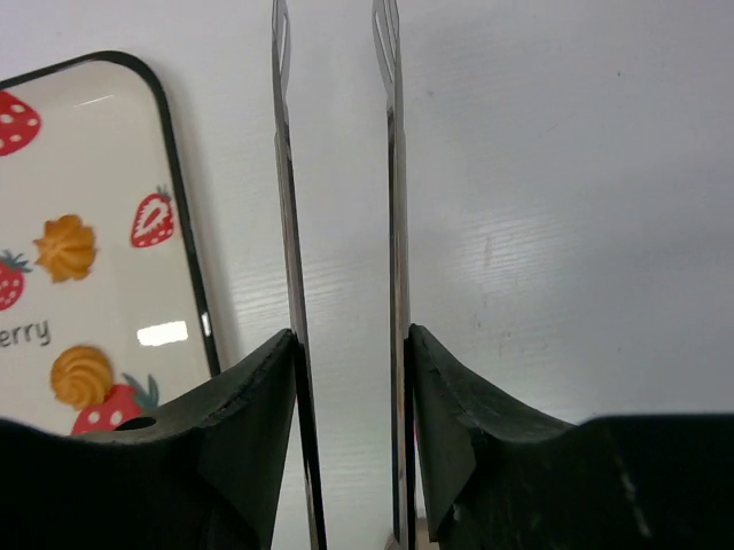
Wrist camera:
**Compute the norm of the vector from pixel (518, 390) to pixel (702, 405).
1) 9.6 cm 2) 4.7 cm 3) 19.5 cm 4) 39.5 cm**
1) 9.6 cm

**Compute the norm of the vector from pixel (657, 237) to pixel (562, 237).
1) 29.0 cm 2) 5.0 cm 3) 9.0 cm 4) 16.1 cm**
2) 5.0 cm

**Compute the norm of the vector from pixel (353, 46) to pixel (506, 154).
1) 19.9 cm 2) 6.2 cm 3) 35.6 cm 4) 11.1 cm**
4) 11.1 cm

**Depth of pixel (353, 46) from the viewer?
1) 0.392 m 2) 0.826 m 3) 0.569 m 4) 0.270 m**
4) 0.270 m

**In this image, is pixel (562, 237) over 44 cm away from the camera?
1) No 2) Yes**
1) No

